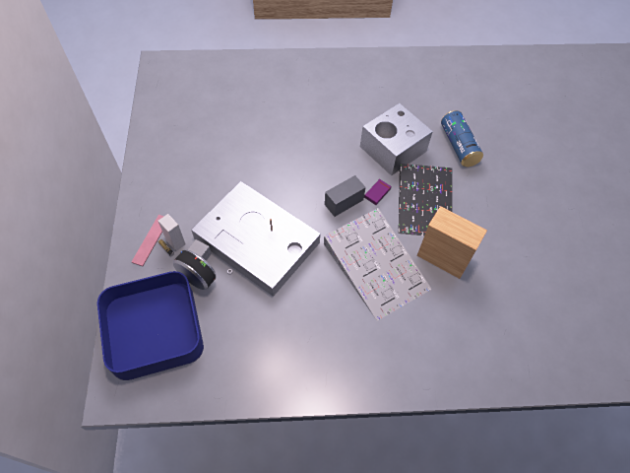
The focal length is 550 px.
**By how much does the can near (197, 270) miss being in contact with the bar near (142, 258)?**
~8 cm

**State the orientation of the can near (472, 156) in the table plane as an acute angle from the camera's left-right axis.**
~75 deg

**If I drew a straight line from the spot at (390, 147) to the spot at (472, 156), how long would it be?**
~19 cm

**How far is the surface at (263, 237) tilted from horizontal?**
~0 deg

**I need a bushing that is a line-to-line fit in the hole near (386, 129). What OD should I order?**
~5 cm

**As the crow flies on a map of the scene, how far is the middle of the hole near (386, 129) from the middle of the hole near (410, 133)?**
~5 cm

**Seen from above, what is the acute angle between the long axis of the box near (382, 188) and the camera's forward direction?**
~37 deg

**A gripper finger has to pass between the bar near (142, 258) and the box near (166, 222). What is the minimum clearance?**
~2 cm

